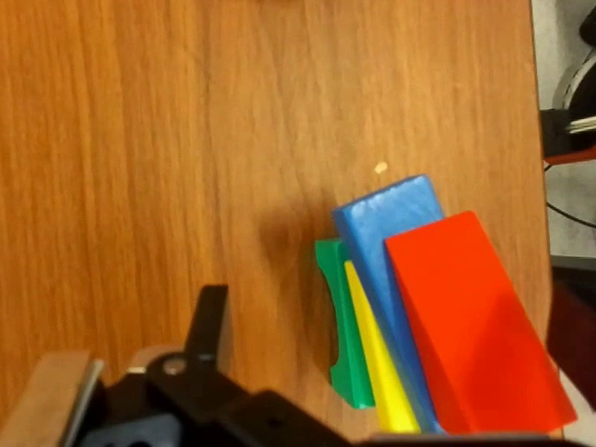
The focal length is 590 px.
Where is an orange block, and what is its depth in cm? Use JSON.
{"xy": [491, 371], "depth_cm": 16.6}
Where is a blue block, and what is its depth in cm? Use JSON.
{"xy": [398, 209], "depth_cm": 18.4}
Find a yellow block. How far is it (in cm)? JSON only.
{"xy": [384, 375], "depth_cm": 19.8}
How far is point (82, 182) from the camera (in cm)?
22.2
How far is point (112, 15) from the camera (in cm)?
22.4
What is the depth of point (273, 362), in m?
0.236
